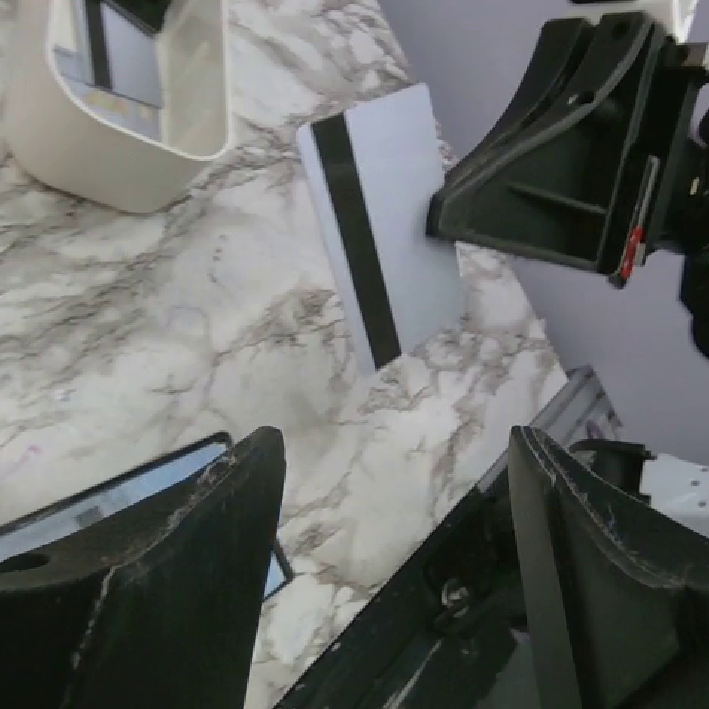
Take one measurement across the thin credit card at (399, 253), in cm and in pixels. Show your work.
Actual span ≈ 8.3 cm
Edges: (359, 105), (423, 341)
Span in pixels = √((423 - 359)² + (341 - 105)²) = 245 px
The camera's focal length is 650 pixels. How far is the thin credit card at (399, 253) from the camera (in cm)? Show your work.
Distance = focal length × actual span / span in pixels = 650 × 8.3 / 245 = 22.0 cm
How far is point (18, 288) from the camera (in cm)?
34.3
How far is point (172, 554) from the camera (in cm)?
7.9
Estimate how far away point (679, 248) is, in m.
0.33
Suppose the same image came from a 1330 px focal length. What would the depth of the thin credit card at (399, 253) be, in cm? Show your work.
Distance = focal length × actual span / span in pixels = 1330 × 8.3 / 245 = 45.1 cm
